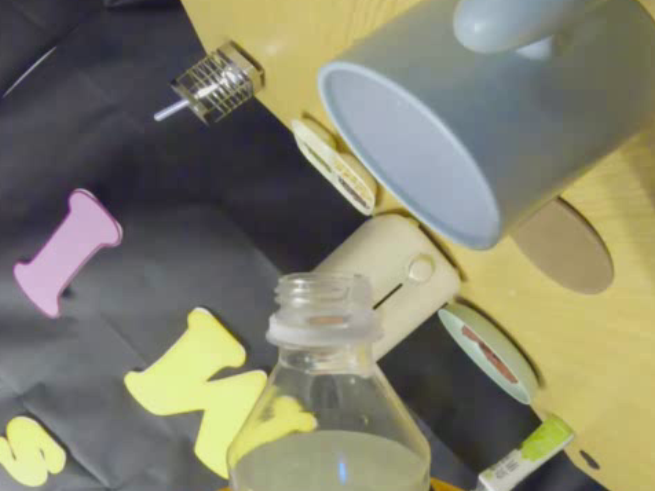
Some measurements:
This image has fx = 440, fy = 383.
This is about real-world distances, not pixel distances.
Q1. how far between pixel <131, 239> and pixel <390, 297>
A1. I get 22.5 inches.

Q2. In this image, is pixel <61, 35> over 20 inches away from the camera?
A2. yes

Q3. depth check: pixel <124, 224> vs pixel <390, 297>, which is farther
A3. Pixel <124, 224> is farther.

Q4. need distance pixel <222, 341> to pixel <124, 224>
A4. About 13.1 inches apart.

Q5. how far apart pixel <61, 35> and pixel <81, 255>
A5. Around 23.3 inches.

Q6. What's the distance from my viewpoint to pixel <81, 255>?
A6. It's roughly 32.8 inches from the lens.

